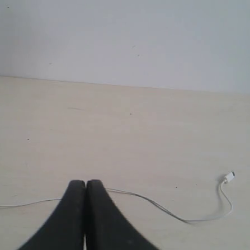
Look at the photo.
Query: Tell me whether the small white plug at column 229, row 177 is left or right of the end effector.
Result: right
Query: After a 4.5 inches push forward along its pointing axis, is the end effector still shy of the small white plug at column 229, row 177?
Result: Yes
